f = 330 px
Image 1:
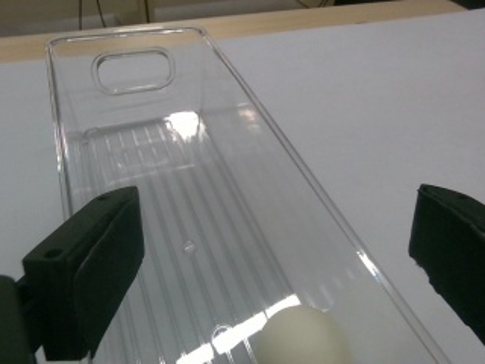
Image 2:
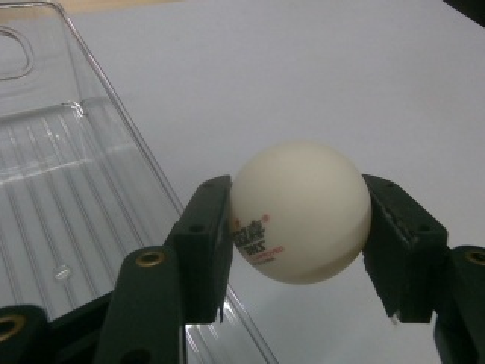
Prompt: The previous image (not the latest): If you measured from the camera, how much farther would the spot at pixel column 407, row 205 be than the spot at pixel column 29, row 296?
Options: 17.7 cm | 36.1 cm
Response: 17.7 cm

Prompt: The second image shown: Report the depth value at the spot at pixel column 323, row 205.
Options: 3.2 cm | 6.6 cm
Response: 6.6 cm

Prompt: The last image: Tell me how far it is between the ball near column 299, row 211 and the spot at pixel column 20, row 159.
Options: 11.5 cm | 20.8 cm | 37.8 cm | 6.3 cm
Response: 20.8 cm

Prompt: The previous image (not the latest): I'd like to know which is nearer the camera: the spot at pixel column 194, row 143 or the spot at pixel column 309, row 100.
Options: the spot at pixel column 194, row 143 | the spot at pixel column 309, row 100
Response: the spot at pixel column 194, row 143

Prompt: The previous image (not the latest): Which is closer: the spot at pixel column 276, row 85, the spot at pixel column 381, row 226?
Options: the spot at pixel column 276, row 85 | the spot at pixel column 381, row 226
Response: the spot at pixel column 381, row 226

